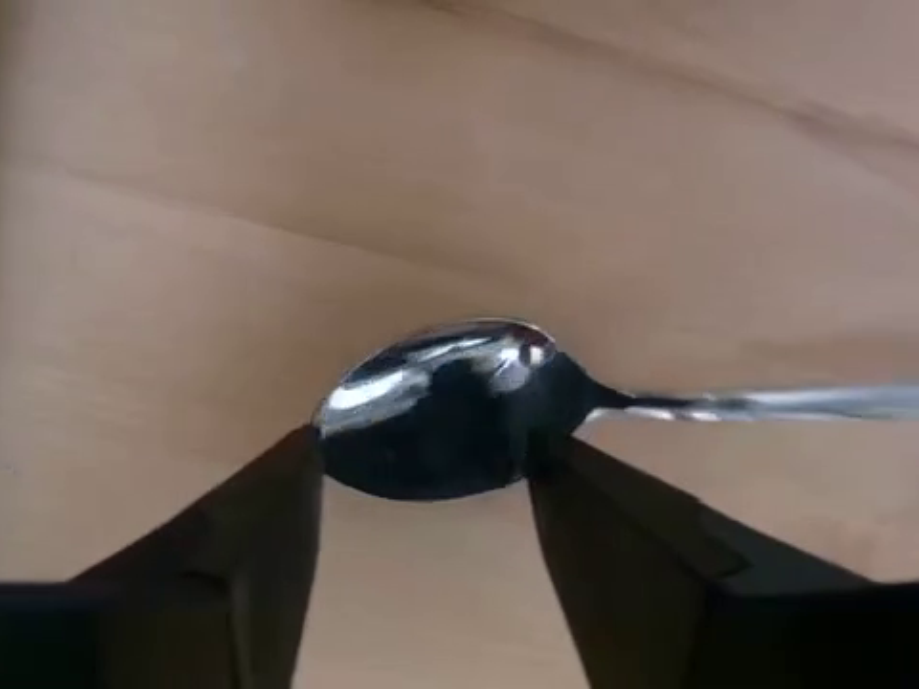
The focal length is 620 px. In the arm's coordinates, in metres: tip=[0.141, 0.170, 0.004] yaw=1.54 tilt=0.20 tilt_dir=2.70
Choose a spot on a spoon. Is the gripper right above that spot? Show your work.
Spoon: pixel (458, 406)
Where the gripper would land: (429, 451)
Offset right in the image ≈ 0.005 m
Offset up in the image ≈ 0.008 m
Image right, in the arm's axes = (cos(yaw), sin(yaw)) = (cos(1.54), sin(1.54)) = (0.031, 1.000)
Image up, in the arm's axes = (-sin(yaw), cos(yaw)) = (-1.000, 0.031)
Move = offset right * image right + offset up * image up = 0.005 * (0.031, 1.000) + 0.008 * (-1.000, 0.031) = (-0.008, 0.005) m
Goal = tip + move = (0.141, 0.170) + (-0.008, 0.005) = (0.133, 0.175) m
Distance to move = sqrt((-0.008)^2 + 0.005^2) = 0.009 m
Lined up (within 0.02 m)? 0.009 < 0.02, so yes
